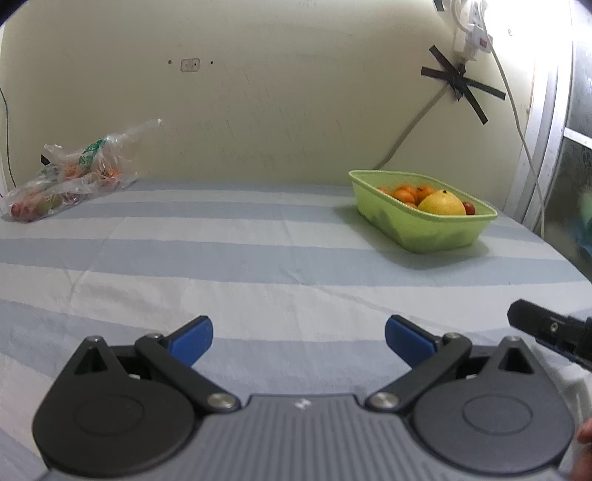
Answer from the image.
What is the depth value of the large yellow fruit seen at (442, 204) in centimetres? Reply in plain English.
The large yellow fruit seen at (442, 204) sits about 28.6 centimeters away.
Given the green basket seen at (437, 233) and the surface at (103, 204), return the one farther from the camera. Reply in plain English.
It's the surface at (103, 204).
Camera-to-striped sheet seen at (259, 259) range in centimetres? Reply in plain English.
That's 25.7 centimeters.
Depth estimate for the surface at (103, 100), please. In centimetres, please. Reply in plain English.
Looks like 34.8 centimeters.
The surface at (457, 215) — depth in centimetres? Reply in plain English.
The depth is 25.7 centimeters.
